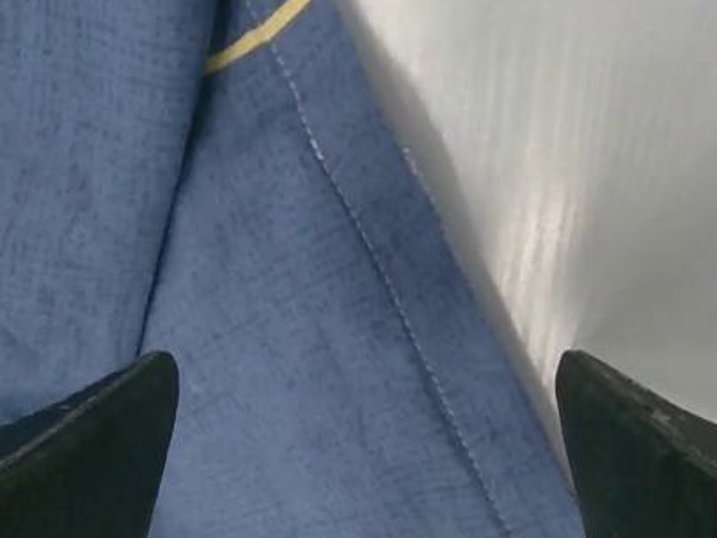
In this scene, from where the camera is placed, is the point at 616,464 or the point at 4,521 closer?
the point at 4,521

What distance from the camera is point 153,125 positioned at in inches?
6.65

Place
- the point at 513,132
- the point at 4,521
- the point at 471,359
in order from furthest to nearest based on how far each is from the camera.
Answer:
1. the point at 471,359
2. the point at 513,132
3. the point at 4,521

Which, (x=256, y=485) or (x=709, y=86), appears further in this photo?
(x=256, y=485)

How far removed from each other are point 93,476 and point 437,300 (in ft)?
0.263

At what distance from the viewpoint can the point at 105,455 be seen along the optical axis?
4.31 inches

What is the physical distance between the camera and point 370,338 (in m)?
0.168

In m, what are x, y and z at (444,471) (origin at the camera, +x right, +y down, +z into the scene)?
(0.021, 0.050, 0.170)

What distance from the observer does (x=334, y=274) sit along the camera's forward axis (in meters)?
0.168

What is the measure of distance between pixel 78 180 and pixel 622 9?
0.134 metres

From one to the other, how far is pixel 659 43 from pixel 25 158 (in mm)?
151

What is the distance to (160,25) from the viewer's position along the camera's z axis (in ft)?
0.514

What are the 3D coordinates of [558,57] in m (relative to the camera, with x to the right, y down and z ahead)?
(0.037, -0.039, 0.127)

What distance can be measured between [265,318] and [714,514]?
12.4 centimetres

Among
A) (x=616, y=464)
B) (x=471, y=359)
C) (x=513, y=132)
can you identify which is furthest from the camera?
(x=471, y=359)

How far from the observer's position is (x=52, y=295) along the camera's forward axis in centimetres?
19.7

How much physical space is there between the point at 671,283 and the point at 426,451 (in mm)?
73

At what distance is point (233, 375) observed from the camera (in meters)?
0.197

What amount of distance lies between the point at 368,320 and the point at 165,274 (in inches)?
2.53

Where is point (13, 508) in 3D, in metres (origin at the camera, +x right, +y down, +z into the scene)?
(-0.040, 0.028, 0.082)

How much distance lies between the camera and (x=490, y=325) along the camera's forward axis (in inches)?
5.97

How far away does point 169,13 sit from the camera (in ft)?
0.508

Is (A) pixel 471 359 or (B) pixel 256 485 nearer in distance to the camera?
(A) pixel 471 359
